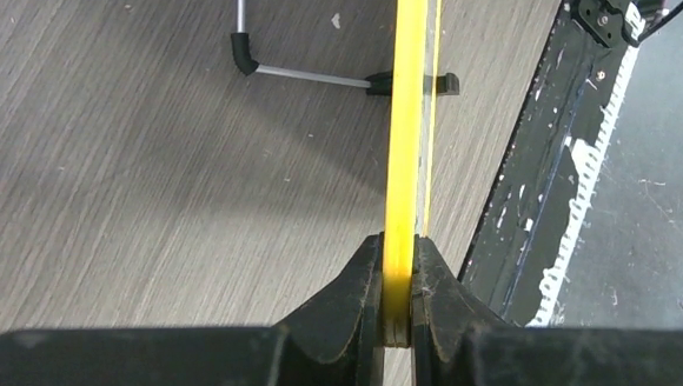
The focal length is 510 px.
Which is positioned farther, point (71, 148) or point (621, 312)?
point (621, 312)

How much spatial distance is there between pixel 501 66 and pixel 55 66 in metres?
0.328

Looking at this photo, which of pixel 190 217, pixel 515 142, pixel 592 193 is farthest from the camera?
pixel 592 193

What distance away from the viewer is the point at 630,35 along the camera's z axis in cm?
51.0

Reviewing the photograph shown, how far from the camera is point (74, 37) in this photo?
0.289 m

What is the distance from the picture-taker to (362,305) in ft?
0.306

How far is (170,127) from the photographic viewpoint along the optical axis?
31.4 cm

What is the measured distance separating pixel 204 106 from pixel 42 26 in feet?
0.291

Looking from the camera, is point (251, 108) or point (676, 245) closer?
point (251, 108)

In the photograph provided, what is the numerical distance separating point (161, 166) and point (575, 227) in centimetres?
39.0

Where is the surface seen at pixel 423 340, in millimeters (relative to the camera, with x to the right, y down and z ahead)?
(13, 23, 78)

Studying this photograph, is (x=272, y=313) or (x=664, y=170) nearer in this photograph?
(x=272, y=313)

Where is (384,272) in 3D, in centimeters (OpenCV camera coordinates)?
(1.0, 1.8, 11.5)

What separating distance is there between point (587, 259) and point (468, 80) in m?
0.239

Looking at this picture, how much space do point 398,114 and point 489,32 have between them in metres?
0.354

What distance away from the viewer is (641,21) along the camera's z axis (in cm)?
52.1

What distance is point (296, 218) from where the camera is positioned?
355mm

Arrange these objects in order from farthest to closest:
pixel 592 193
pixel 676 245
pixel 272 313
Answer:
pixel 676 245 → pixel 592 193 → pixel 272 313

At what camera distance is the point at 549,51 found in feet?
1.505

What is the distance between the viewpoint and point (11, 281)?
0.934 ft

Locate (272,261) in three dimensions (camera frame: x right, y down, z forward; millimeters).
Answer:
(-45, 46, 350)

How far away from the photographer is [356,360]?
0.080m

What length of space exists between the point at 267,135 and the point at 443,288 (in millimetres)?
258
